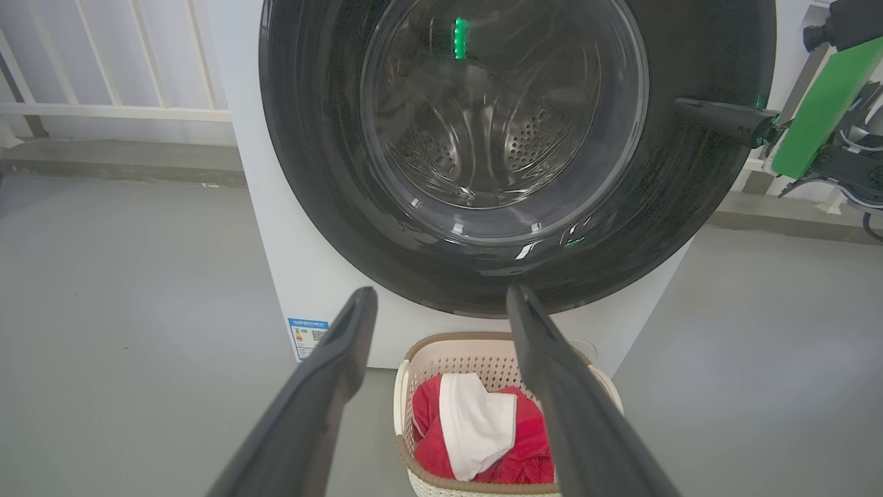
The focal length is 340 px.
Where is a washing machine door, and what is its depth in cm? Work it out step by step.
Position in the image: (310, 172)
Edges: (278, 159), (745, 159)
Size in pixels = 745 - 278 = 467 px
Real size: about 52.0 cm
Distance = focal length * real size / size in pixels = 340 * 52.0 / 467 = 37.9 cm
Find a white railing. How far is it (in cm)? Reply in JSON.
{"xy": [103, 110], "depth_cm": 130.7}
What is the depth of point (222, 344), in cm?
70.6
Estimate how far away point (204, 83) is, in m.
1.224
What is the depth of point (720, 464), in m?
0.558
